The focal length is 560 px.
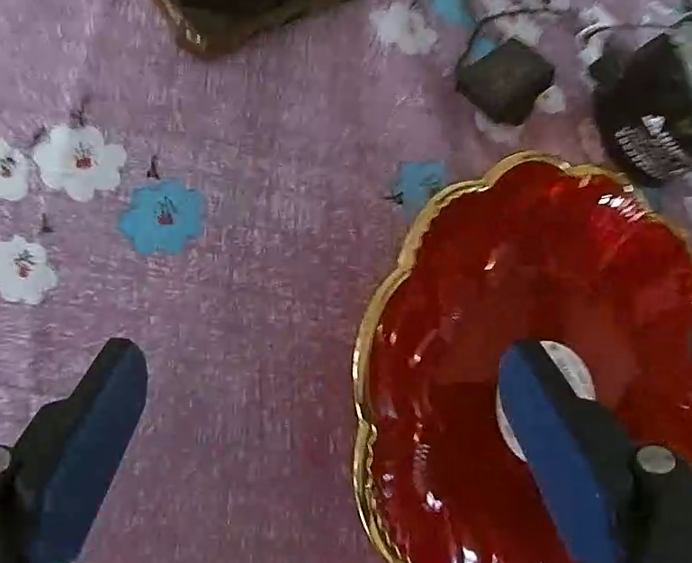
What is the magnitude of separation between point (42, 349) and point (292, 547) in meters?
0.086

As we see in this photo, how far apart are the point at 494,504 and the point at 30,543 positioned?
12.4 centimetres

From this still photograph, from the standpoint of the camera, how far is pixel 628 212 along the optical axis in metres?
0.187

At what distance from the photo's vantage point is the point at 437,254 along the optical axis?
0.158 m

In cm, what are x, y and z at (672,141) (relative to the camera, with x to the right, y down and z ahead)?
(13.1, -5.0, 18.7)

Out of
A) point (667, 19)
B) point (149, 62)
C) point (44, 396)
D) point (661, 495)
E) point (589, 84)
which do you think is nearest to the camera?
point (661, 495)

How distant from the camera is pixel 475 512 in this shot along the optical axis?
143 millimetres

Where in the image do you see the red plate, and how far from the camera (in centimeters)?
[470,310], 17.1 centimeters

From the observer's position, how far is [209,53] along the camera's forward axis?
15.7cm

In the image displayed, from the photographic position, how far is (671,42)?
17.0 cm

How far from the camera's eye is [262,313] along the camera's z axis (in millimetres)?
152

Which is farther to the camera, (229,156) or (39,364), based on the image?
(229,156)

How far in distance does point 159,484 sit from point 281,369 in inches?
1.82

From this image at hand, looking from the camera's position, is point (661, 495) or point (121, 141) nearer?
point (661, 495)

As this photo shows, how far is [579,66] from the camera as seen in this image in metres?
0.213

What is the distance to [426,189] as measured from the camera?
177 millimetres

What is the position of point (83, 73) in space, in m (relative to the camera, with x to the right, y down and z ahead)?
(-0.078, -0.060, 0.142)

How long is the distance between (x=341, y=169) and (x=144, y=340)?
0.078m
